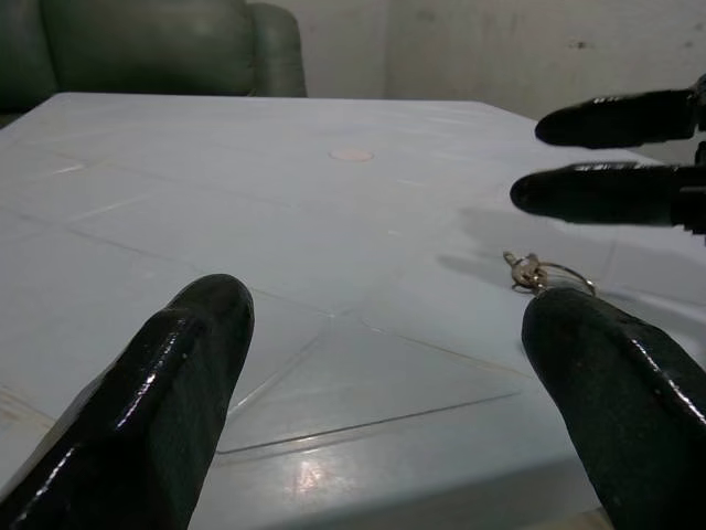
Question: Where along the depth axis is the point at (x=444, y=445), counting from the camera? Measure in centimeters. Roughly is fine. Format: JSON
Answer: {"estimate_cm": 17}

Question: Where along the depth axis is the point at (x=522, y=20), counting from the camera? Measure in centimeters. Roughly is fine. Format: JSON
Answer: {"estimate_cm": 100}

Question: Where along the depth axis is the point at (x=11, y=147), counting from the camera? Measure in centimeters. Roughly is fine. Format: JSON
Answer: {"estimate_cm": 46}

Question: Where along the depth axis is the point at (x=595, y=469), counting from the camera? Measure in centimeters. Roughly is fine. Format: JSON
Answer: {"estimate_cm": 8}

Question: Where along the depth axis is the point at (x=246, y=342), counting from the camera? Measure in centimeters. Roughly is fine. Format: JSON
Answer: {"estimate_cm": 10}

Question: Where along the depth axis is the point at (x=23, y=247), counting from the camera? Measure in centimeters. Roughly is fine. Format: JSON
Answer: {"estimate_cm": 27}

